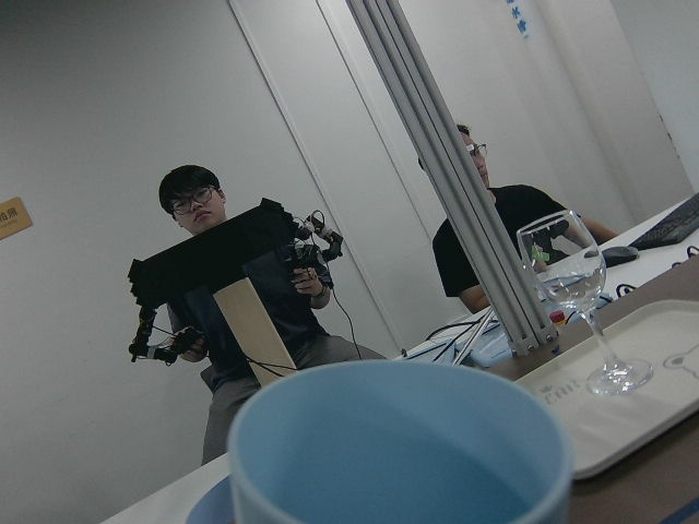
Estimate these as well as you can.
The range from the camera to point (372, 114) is 2743 millimetres.
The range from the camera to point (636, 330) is 649 millimetres.
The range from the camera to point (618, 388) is 538 millimetres.
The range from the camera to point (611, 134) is 2555 millimetres.
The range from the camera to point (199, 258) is 1276 millimetres.
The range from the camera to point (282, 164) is 2659 millimetres.
